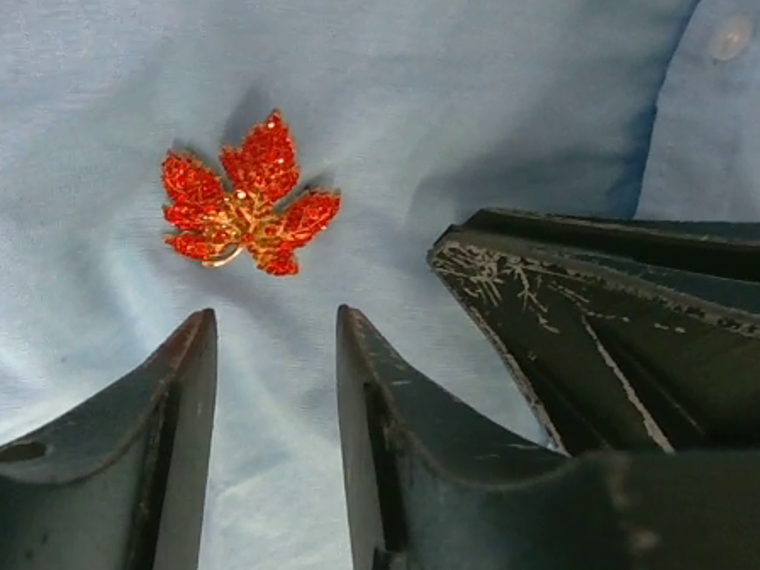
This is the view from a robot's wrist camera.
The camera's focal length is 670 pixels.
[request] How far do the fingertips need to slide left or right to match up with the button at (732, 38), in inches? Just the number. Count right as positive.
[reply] 4.6
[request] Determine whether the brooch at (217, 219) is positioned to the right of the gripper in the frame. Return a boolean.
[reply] False
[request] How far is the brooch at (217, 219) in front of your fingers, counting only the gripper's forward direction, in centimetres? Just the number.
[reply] 3.4
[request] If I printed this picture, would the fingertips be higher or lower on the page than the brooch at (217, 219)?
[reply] Lower
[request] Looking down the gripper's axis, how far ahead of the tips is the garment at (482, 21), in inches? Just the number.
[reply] 2.4
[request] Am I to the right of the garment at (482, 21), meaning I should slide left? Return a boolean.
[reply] False
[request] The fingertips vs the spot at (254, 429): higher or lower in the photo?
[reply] Higher
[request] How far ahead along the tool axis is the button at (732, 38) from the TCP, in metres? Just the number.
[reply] 0.066
